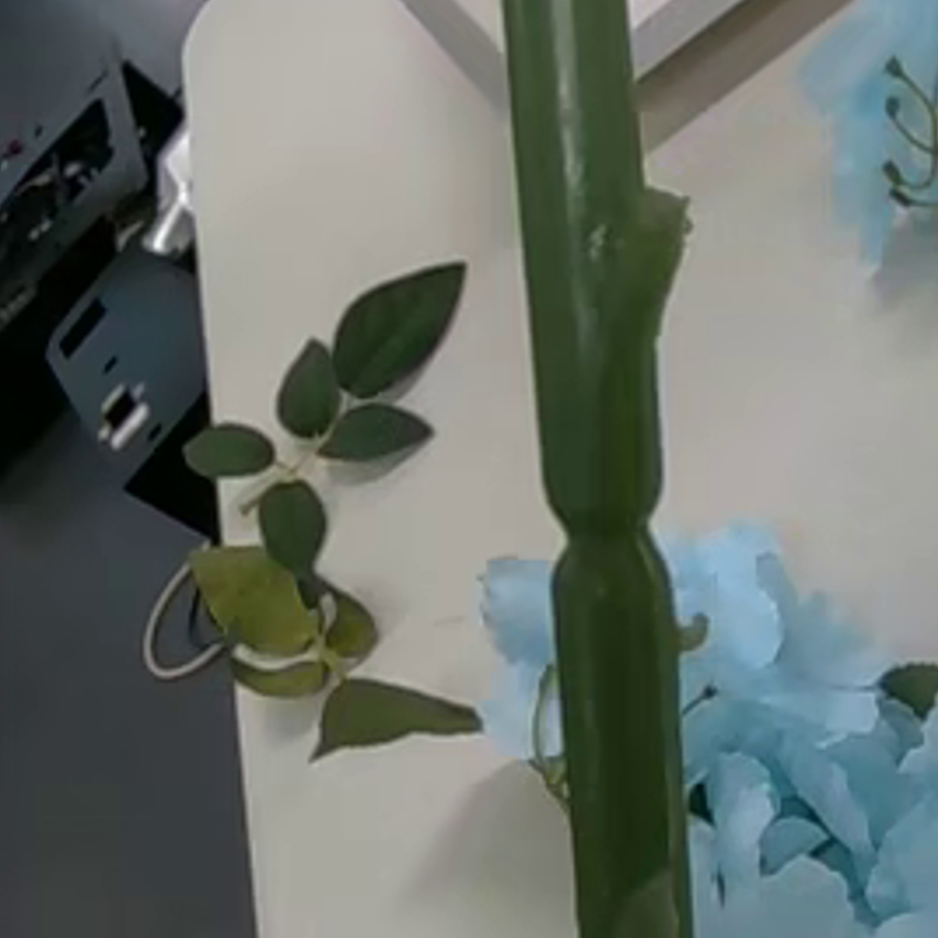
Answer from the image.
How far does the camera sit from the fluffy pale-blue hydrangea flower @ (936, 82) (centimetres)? Roughly 41.1 centimetres
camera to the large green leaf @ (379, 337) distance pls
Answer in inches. Roughly 23.9 inches
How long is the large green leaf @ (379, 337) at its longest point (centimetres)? Roughly 7.4 centimetres
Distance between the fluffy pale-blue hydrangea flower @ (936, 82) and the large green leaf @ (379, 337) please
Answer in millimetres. Roughly 286 millimetres
